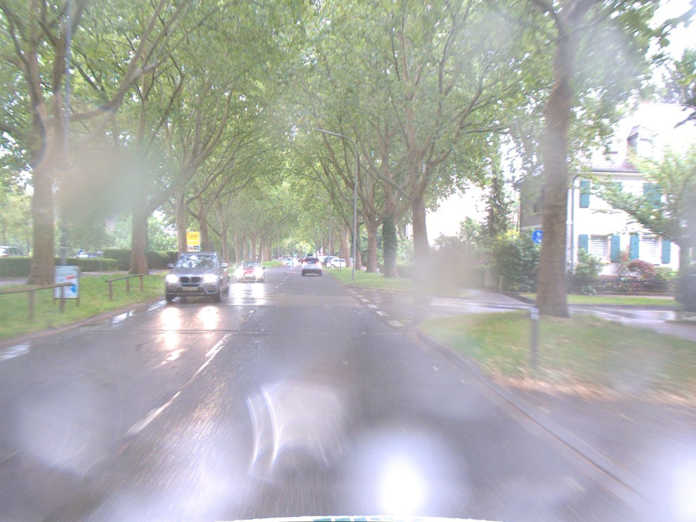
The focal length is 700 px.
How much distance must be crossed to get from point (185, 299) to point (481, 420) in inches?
717

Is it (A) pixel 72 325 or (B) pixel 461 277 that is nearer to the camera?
(A) pixel 72 325

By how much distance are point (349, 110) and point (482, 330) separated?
2091 centimetres

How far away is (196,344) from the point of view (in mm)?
11722

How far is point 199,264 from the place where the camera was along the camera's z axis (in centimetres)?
2378

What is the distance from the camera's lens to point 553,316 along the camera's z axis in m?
17.9

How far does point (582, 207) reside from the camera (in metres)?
41.1

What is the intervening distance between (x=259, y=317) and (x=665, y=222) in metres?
24.0

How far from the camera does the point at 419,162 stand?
3737 cm

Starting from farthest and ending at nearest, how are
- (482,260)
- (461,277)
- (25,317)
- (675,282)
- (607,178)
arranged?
(461,277), (482,260), (607,178), (675,282), (25,317)

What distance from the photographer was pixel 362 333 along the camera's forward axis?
46.0ft

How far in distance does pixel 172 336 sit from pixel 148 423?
6.86m

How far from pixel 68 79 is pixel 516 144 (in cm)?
2352

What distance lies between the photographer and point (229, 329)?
48.2ft

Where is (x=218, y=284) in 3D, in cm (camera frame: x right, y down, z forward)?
(-443, 77, 2394)

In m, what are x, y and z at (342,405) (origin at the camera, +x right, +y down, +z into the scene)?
(-0.05, 1.42, 7.27)

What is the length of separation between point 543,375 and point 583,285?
102 feet

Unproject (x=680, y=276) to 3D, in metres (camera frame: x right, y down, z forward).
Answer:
(10.08, 0.45, 21.51)

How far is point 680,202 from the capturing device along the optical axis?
35.2 m

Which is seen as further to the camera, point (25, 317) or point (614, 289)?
point (614, 289)

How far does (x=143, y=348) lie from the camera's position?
11.3 meters

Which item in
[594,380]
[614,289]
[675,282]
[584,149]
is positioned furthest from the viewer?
[614,289]

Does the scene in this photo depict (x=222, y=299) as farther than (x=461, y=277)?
No
